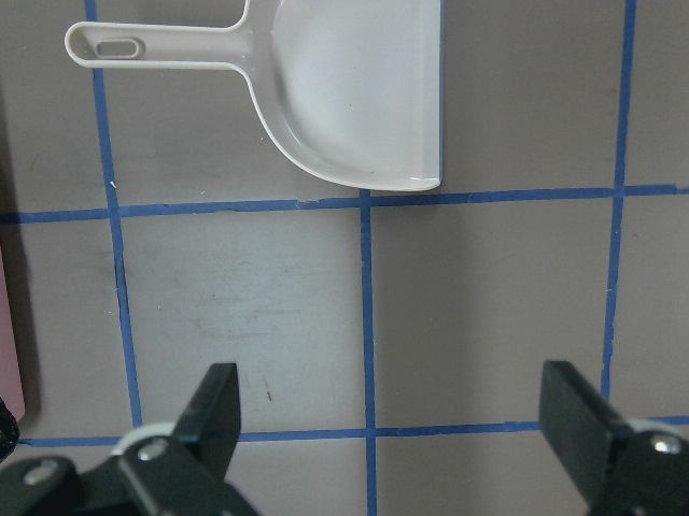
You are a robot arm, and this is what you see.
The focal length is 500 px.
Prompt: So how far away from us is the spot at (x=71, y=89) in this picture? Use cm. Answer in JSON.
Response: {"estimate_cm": 45.9}

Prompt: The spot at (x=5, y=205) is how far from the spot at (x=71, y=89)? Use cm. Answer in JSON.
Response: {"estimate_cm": 12.9}

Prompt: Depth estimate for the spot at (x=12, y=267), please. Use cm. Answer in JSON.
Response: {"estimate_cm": 48.7}

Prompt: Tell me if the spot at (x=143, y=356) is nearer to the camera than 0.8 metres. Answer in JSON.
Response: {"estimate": true}

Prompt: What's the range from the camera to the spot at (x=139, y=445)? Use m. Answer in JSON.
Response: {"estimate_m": 0.097}

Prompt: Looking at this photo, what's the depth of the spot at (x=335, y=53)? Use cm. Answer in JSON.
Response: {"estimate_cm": 45.0}

